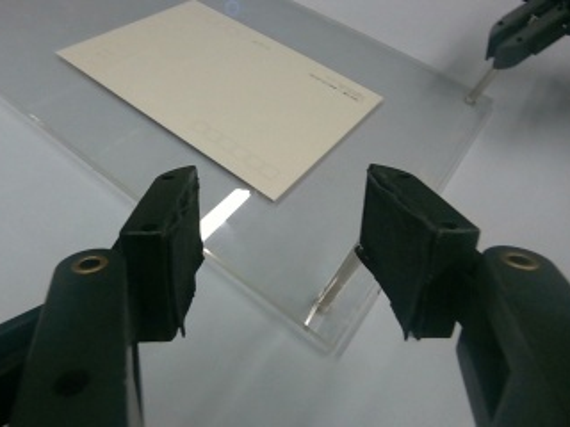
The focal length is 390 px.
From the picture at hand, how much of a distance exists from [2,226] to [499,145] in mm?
310

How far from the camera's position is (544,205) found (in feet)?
0.813

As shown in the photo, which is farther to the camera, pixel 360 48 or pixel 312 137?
pixel 360 48

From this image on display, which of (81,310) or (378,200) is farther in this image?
(378,200)

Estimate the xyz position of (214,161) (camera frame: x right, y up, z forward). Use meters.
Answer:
(-0.041, 0.030, 0.219)

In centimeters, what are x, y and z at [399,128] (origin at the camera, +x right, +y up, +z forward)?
(7.9, 5.9, 27.5)

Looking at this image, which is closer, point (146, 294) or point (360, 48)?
point (146, 294)

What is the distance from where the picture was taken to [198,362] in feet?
0.477

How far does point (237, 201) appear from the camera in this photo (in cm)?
20.2

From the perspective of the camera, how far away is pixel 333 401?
146 millimetres

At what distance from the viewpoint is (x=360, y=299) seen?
178 millimetres

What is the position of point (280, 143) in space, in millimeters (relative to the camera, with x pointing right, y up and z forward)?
(-3, 44, 241)

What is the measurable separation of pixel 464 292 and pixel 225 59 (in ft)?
0.874

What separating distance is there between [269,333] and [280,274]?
29 mm

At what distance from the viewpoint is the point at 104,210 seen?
0.183 metres

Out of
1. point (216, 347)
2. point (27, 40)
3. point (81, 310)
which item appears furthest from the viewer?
point (27, 40)

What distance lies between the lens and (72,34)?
0.930 feet

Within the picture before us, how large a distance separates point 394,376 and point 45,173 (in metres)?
0.192

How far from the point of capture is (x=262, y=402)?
0.141m

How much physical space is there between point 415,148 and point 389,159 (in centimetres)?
2.6

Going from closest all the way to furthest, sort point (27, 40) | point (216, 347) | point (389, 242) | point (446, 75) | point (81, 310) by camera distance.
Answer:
point (81, 310)
point (389, 242)
point (216, 347)
point (27, 40)
point (446, 75)

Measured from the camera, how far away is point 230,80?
0.910ft

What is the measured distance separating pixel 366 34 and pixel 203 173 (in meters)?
0.250
